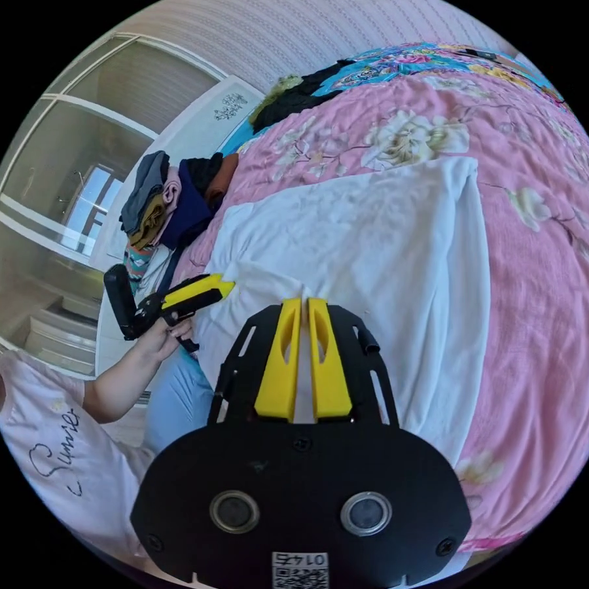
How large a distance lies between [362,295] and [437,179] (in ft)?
0.37

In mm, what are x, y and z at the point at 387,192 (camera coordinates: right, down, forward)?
(85, -95, 141)

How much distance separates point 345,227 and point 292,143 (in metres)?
0.30

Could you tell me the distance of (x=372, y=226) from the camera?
143mm

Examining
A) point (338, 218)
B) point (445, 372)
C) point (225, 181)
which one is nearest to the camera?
point (445, 372)

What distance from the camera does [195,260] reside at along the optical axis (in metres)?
0.43

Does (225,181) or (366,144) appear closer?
(366,144)

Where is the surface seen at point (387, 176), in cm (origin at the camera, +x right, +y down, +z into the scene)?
(9.1, -11.9, 14.7)

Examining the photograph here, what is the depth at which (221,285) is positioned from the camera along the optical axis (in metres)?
0.23

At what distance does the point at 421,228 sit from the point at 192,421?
51.9 centimetres

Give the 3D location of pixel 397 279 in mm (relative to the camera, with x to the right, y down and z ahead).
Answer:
(70, -10, 113)

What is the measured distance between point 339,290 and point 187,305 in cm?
19.0

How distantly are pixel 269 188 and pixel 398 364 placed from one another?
34.0 cm

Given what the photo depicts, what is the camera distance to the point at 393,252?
121 mm

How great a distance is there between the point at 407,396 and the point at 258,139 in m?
0.78

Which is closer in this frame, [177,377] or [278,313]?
[278,313]

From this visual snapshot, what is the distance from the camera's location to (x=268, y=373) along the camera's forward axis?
0.07 m

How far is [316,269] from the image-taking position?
0.17 metres

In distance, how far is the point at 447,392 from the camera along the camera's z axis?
3.04 inches

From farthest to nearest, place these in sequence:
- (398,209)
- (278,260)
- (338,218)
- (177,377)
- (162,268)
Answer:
(162,268)
(177,377)
(278,260)
(338,218)
(398,209)

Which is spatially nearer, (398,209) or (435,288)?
(435,288)

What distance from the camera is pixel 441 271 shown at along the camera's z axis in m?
0.09

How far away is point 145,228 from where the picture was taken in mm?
411
